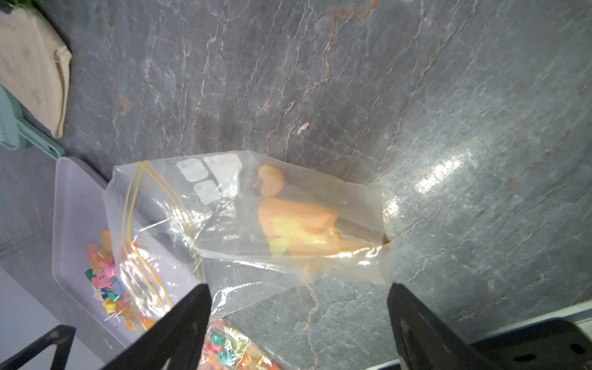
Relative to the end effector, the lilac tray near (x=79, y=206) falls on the left.
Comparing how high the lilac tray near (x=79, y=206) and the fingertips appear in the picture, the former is higher.
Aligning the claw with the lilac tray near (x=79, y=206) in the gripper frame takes 0.332 meters left and 0.084 meters down.
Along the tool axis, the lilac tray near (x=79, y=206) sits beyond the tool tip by 0.199 meters.
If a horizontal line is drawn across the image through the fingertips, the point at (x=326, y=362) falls below it.
